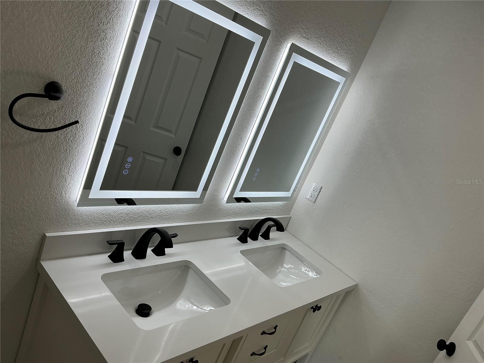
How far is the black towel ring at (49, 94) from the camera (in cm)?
110.8
